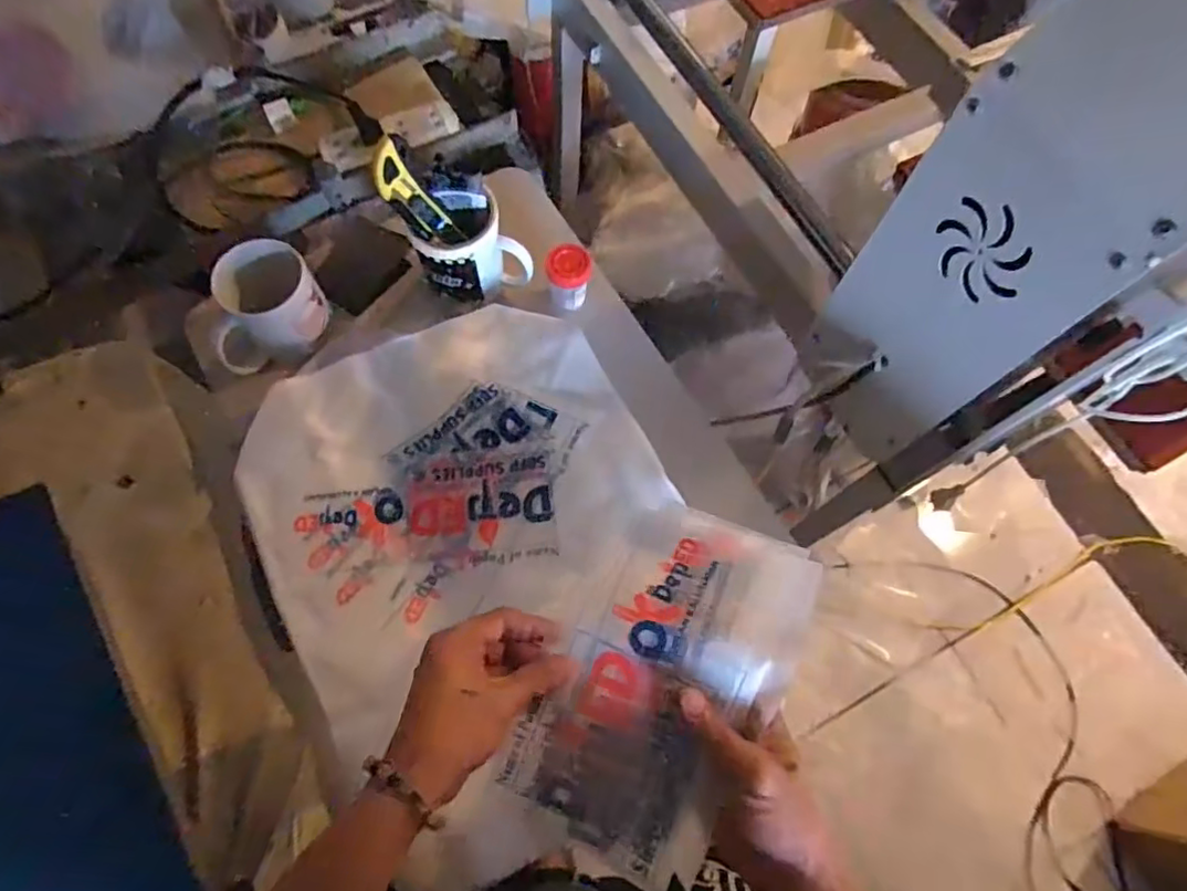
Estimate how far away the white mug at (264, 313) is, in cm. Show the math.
Endpoints: (256, 238), (255, 373)
True size ≈ 12.6 cm
Apparent size = √((256 − 255)² + (373 − 238)²) = 135 px
Focal length ≈ 660 px
Distance = focal length × true size / apparent size = 660 × 12.6 / 135 = 61.6 cm
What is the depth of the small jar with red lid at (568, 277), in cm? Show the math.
Endpoints: (567, 243), (567, 310)
True size ≈ 6.6 cm
Apparent size = 310 − 243 = 67 px
Distance = focal length × true size / apparent size = 660 × 6.6 / 67 = 65.0 cm
